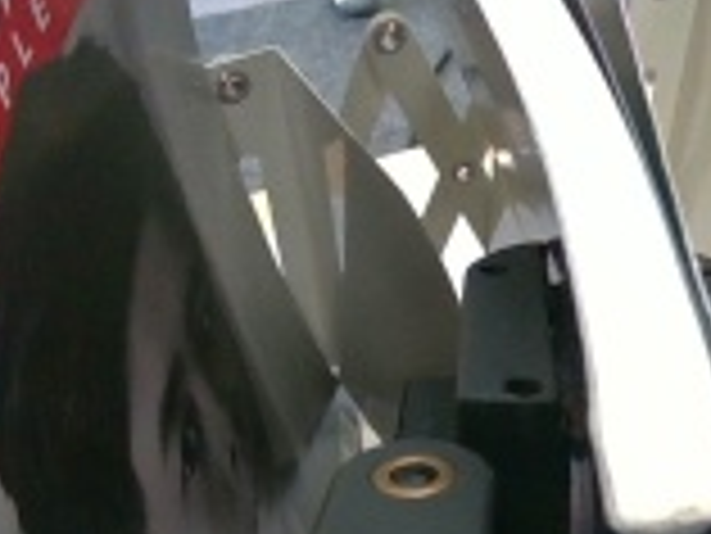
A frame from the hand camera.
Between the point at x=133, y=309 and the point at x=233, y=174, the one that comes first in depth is the point at x=133, y=309.
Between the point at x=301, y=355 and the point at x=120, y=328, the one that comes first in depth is the point at x=120, y=328.
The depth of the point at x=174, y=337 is 8.1 inches.
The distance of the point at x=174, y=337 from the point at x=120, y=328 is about 1.0 inches.
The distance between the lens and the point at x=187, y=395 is 8.2 inches.
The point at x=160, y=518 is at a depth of 7.3 inches.
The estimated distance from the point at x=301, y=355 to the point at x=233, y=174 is 2.6 inches.
